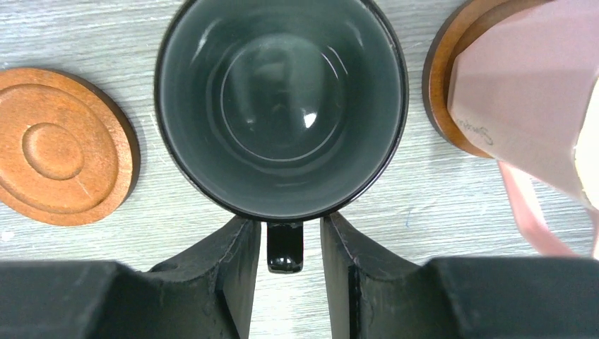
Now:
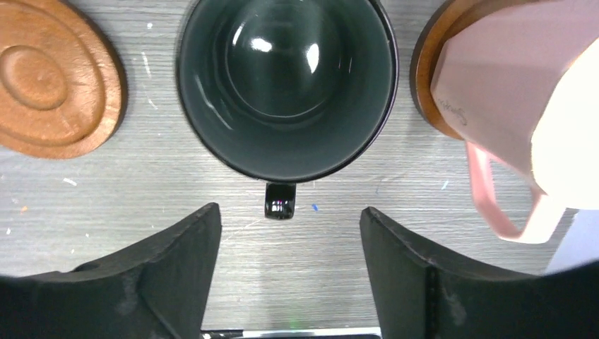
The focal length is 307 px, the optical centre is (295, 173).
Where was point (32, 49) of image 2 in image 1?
[51, 125]
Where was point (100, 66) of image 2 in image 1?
[111, 131]
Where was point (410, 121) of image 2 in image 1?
[432, 145]
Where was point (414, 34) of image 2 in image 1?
[421, 55]
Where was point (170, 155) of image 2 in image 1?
[186, 210]
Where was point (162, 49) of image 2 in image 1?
hidden
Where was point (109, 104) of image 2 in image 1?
[122, 166]
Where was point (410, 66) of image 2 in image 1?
[422, 88]
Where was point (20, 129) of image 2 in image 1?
[45, 200]
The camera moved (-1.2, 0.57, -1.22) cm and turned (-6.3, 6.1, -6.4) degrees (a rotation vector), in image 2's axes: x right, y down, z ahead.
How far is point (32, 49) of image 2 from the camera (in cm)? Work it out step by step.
Match in image 1: (51, 125)
Lens distortion: small
Corrected for the turn = (51, 125) rotated by (6.3, -6.1, 6.4) degrees = (-6, 50)
Disparity in x = -6 - 32 = -38 px
Pixels from centre = -6 - 295 = -301 px
Depth = (focal length * move right - pixels from centre * move ahead) / disparity = (307 * (-1.2) - (-301) * (-1.22)) / (-38) = (-368.4 - 367.22) / (-38) = -735.62 / (-38) = 19.4 cm
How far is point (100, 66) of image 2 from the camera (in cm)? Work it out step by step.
Match in image 1: (111, 131)
Lens distortion: small
Corrected for the turn = (111, 131) rotated by (6.3, -6.1, 6.4) degrees = (66, 67)
Disparity in x = 66 - 100 = -34 px
Pixels from centre = 66 - 295 = -229 px
Depth = (focal length * move right - pixels from centre * move ahead) / disparity = (307 * (-1.2) - (-229) * (-1.22)) / (-34) = (-368.4 - 279.38) / (-34) = -647.78 / (-34) = 19.1 cm
